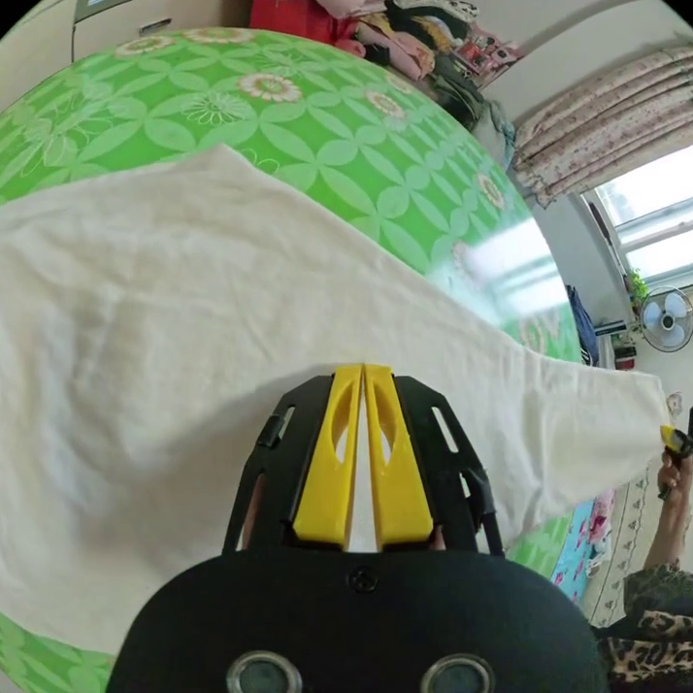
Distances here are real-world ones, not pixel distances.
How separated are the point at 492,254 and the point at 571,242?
231.6 cm

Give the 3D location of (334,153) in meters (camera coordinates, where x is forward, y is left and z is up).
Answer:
(0.252, 0.014, 0.206)

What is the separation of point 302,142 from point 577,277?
109.32 inches

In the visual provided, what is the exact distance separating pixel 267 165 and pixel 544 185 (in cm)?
208.7

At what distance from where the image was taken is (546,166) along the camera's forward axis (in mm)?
1230

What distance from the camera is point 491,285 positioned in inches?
12.70

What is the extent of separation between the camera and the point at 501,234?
381 millimetres

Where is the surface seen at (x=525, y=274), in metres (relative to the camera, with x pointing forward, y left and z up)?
(0.391, -0.297, 0.127)

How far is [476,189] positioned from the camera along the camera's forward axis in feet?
1.255

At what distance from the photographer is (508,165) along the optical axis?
1.343 m

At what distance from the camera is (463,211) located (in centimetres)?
33.7

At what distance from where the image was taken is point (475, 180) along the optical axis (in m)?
0.393

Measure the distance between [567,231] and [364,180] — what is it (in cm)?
241.9

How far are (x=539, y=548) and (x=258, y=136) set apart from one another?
25.57 inches

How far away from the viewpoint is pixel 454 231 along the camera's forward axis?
0.312 meters

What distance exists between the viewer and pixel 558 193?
1.385m

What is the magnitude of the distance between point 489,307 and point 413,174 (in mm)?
193

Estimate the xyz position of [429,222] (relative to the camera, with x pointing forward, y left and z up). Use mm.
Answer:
(291, -95, 144)
